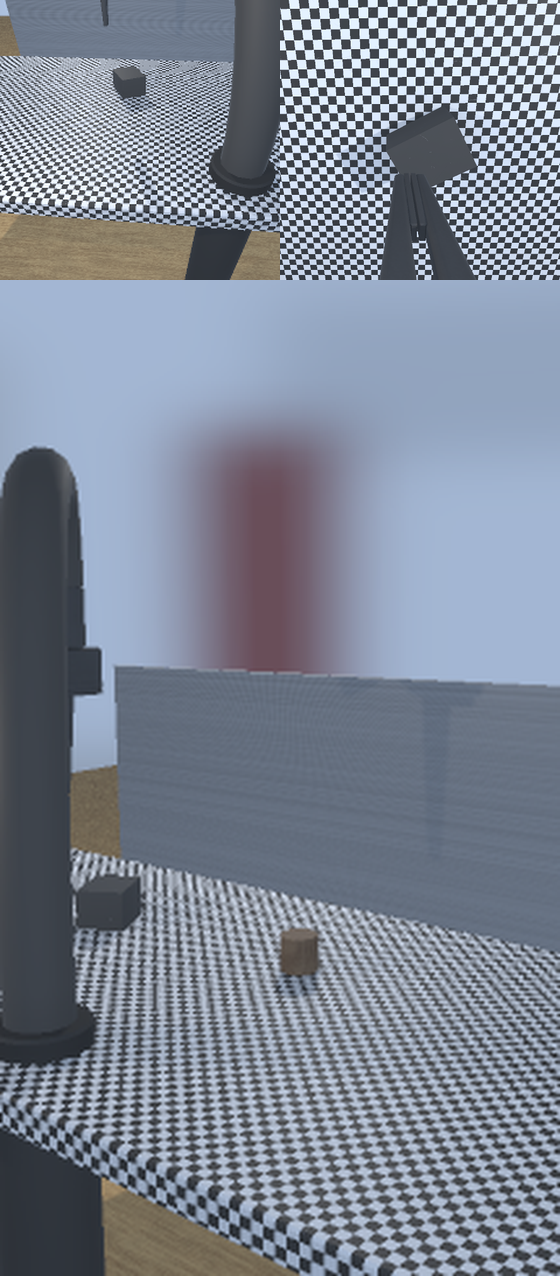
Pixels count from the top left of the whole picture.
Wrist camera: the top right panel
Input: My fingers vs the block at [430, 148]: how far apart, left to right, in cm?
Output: Roughly 3 cm right.
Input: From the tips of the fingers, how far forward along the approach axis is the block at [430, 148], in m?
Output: Close to 0.10 m.
